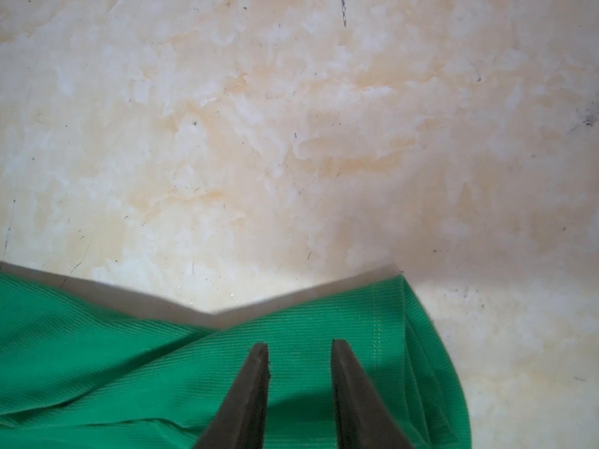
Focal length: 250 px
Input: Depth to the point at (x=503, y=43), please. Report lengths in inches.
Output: 5.8 inches
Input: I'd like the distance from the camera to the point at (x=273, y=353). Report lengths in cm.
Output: 14.8 centimetres
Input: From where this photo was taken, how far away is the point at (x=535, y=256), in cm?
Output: 14.6 centimetres
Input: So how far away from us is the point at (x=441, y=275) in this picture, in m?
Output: 0.153 metres
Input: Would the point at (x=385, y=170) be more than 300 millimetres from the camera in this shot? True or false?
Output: false
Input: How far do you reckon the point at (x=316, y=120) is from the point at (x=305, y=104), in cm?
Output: 1.3 centimetres
